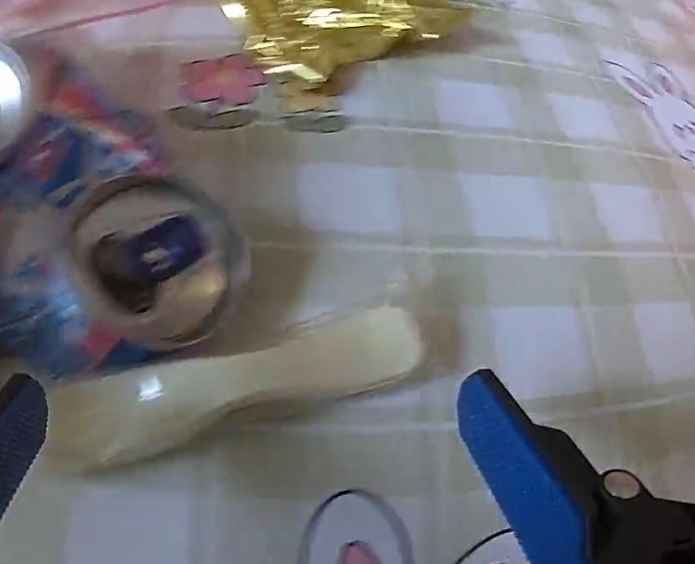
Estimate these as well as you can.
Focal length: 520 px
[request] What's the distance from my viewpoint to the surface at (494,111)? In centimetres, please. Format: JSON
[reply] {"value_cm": 23.3}
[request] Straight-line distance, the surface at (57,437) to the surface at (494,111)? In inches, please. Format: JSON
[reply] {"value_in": 8.9}
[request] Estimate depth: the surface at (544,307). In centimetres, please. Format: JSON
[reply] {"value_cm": 18.1}
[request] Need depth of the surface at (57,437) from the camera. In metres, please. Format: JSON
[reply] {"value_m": 0.132}
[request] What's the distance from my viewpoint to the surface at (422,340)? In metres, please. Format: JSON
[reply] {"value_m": 0.158}
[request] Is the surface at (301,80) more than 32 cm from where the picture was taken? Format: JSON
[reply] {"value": false}
